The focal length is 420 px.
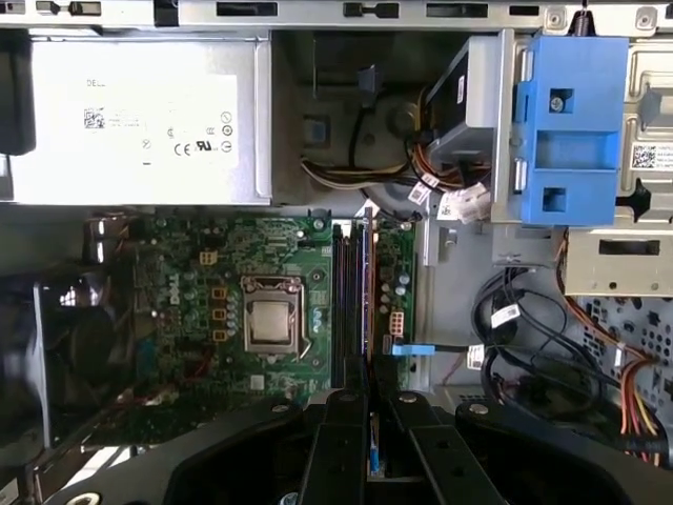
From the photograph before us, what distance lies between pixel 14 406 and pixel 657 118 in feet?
1.15

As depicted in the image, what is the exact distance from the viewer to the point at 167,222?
1.138ft

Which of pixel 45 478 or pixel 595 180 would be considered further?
pixel 45 478

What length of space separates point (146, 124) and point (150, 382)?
25.3 cm

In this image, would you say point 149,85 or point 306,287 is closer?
point 149,85

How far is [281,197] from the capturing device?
0.757 feet

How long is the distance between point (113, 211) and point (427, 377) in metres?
0.29

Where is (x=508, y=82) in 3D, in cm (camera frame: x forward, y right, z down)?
(18.6, 7.7, -7.9)

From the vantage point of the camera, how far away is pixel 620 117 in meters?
0.18

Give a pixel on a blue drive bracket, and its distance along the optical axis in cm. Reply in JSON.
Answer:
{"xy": [563, 125], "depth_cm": 18.1}

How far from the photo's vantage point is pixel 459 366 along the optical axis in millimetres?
371

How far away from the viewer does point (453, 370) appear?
0.37 metres

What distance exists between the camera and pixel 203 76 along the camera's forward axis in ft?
0.64

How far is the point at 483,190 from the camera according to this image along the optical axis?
219mm

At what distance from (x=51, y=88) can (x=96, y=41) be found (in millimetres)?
32

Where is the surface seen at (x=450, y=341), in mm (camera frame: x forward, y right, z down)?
(371, 101, 75)

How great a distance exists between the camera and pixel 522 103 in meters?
0.19
